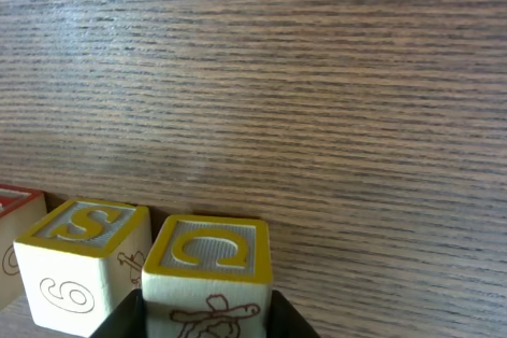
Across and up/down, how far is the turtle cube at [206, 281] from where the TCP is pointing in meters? right by 0.000, then up by 0.019
